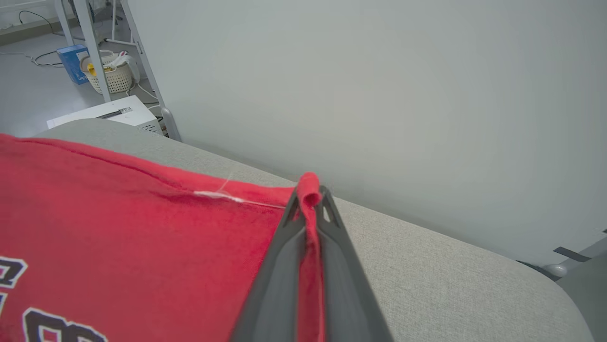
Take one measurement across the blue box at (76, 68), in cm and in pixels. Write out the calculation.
Physical size: about 20.0 cm
Opposite edges: (71, 46), (80, 83)
Size in the image = sqrt((80 - 71)^2 + (83 - 46)^2) = 38 px
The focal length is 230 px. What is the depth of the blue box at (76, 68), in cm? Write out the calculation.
Depth = focal length * physical size / size in the image = 230 * 20.0 / 38 = 121.1 cm
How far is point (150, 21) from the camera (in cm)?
46.5
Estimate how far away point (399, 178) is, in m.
0.466
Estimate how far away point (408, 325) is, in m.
0.257
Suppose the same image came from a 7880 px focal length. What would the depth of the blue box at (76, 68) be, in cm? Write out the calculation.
Depth = focal length * physical size / size in the image = 7880 * 20.0 / 38 = 4147.4 cm
